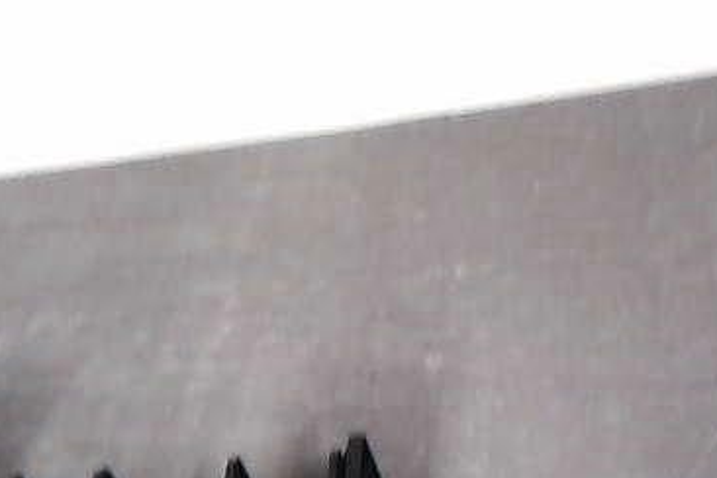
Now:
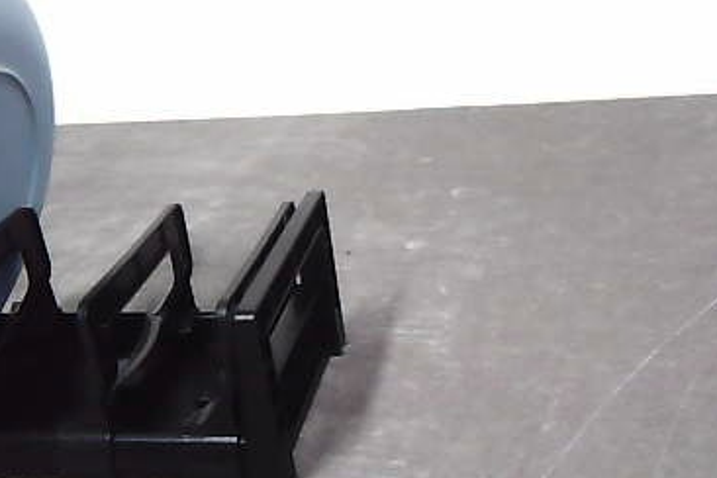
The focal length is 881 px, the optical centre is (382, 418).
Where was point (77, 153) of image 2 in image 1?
[73, 225]
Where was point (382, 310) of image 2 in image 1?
[420, 466]
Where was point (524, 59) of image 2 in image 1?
[502, 59]
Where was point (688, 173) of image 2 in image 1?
[681, 226]
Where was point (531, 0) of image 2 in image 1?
[504, 4]
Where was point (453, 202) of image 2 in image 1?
[459, 289]
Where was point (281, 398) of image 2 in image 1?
out of view
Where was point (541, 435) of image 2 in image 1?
out of view
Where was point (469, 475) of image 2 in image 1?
out of view
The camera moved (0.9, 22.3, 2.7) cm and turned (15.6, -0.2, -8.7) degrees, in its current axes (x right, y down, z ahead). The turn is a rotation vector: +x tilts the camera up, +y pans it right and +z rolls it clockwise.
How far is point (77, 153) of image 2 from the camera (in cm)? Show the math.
In image 1: (73, 225)
Lens distortion: small
Without the rotation = (73, 225) rotated by (-15.6, 0.2, 8.7) degrees = (99, 424)
Disparity in y = 424 - 153 = 271 px
Pixels from centre = 424 - 418 = 6 px
Depth = (focal length · move down - pixels from centre · move ahead) / disparity = (881 · 22.3 - 6 · 2.7) / 271 = (19646.3 - 16.2) / 271 = 19630.1 / 271 = 72.4 cm
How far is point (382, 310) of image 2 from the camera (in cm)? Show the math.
In image 1: (420, 466)
Lens distortion: small
Without the rotation = (420, 466) rotated by (-15.6, 0.2, 8.7) degrees = (398, 721)
Disparity in y = 721 - 310 = 411 px
Pixels from centre = 721 - 418 = 303 px
Depth = (focal length · move down - pixels from centre · move ahead) / disparity = (881 · 22.3 - 303 · 2.7) / 411 = (19646.3 - 818.1) / 411 = 18828.2 / 411 = 45.8 cm
